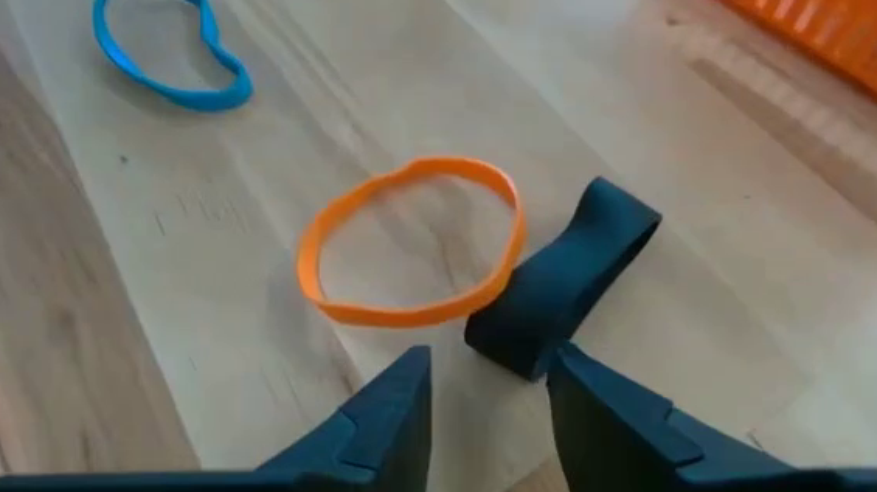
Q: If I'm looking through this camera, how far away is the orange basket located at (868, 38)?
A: 135 mm
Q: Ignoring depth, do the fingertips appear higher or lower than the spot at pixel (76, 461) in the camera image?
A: Higher
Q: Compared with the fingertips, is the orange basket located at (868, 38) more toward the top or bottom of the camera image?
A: Top
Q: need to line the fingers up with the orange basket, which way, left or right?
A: Right
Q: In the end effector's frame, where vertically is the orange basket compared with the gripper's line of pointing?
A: 70 mm up
